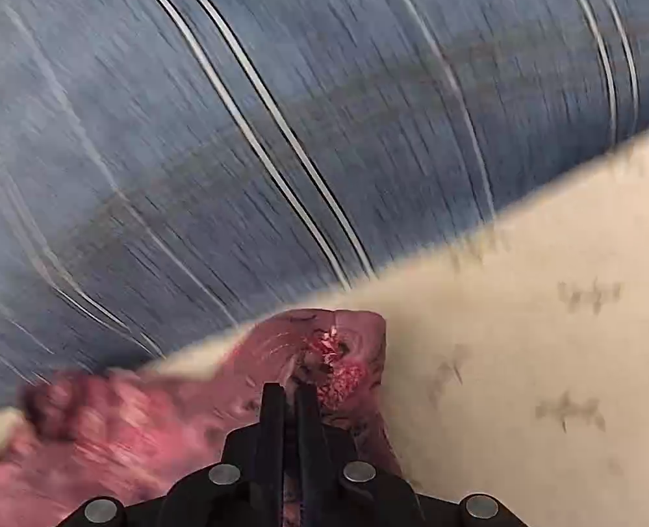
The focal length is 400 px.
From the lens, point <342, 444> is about 8.9 centimetres away.
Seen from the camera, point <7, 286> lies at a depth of 19.1 centimetres.
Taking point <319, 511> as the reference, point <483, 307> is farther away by 7.4 centimetres.
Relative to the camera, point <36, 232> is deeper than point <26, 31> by 5.8 centimetres.
